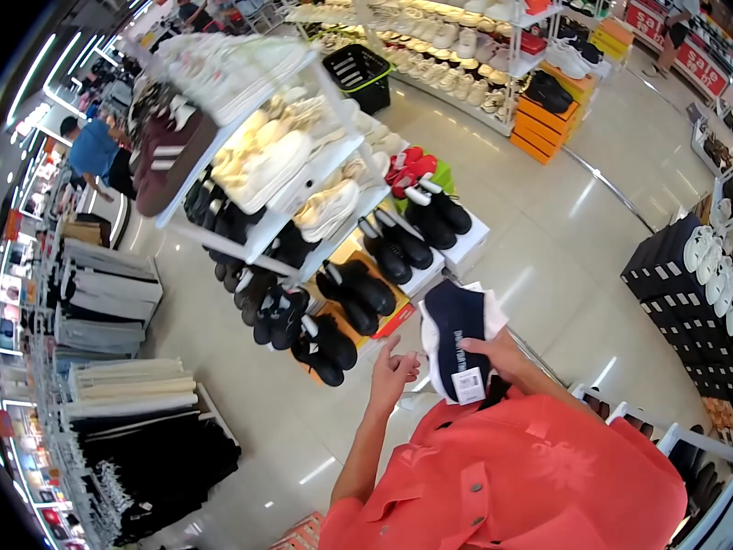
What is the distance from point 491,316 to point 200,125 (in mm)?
662

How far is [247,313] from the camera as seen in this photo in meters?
1.087

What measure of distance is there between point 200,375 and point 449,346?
215.6cm

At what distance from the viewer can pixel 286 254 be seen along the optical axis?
3.457 ft

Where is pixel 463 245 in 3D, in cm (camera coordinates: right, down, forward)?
(37.5, -11.7, 104.4)

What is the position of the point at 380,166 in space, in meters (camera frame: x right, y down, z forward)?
(0.048, -0.423, 1.038)

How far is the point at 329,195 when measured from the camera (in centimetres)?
90.1

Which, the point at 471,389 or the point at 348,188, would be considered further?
the point at 348,188

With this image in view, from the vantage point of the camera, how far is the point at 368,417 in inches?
16.69

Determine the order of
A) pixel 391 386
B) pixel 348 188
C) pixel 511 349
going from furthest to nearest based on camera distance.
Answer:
pixel 348 188 > pixel 391 386 > pixel 511 349

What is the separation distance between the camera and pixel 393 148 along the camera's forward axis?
1131 millimetres

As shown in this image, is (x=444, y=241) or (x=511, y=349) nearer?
(x=511, y=349)

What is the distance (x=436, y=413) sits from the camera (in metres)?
0.500

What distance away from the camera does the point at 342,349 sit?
1.047 metres

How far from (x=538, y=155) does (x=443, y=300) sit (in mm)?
1515

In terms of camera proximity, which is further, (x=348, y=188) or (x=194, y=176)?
(x=348, y=188)

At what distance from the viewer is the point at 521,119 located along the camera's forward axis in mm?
1225

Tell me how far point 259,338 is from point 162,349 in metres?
1.534

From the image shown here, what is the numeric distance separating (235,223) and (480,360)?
72.0 centimetres

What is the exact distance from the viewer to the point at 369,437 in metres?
0.409

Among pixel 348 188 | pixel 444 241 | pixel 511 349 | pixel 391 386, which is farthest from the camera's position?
pixel 444 241

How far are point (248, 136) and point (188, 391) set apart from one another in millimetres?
1797

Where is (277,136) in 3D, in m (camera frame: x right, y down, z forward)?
(-0.255, -0.384, 0.693)
